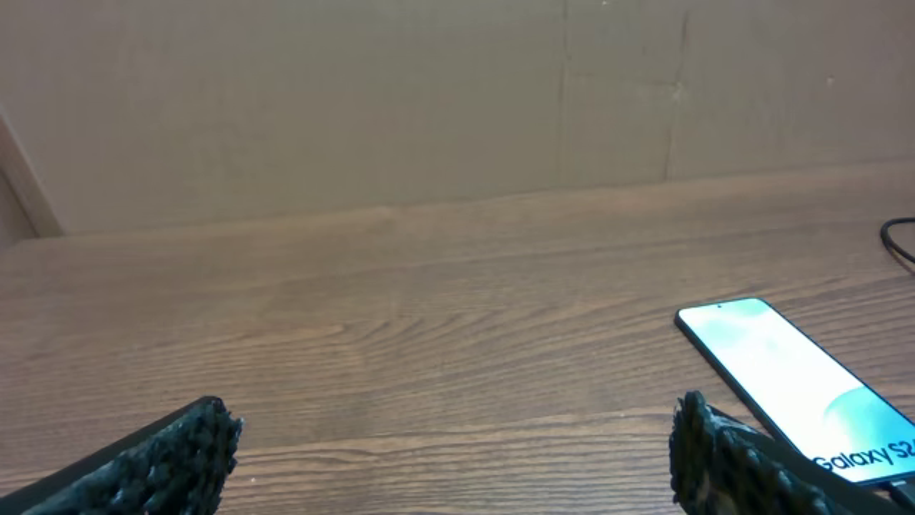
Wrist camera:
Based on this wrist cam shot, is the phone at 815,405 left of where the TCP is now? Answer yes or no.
no
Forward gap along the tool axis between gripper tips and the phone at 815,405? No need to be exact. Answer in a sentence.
In the pointing direction, the distance still to close between the jaws and the phone at 815,405 is 15 centimeters.
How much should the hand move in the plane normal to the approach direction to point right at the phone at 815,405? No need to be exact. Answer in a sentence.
The in-plane displacement from the gripper axis to the phone at 815,405 amounts to 22 centimeters right and 13 centimeters down.
